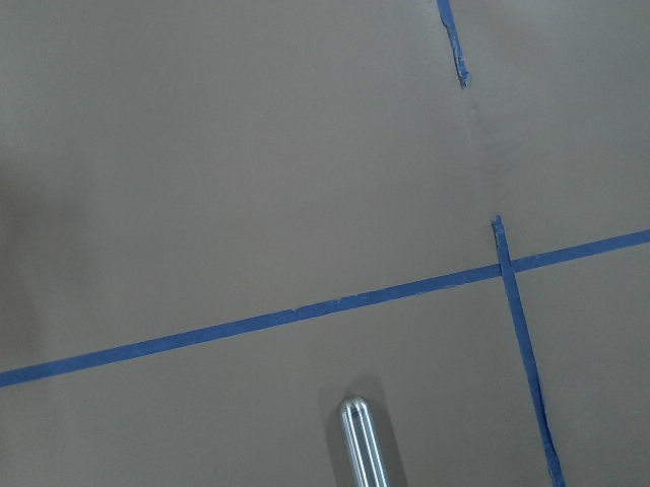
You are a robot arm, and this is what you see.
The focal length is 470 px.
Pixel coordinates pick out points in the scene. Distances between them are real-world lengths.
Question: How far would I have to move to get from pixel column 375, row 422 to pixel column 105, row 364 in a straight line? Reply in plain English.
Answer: That's roughly 19.7 cm.

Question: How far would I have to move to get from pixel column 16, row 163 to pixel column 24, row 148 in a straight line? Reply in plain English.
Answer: That's roughly 1.2 cm.

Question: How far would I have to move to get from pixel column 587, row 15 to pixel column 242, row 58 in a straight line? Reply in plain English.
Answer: That's roughly 28.5 cm.

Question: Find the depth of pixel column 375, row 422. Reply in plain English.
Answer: Roughly 34.5 cm.

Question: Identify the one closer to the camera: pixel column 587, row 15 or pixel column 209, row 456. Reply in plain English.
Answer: Pixel column 209, row 456 is nearer.

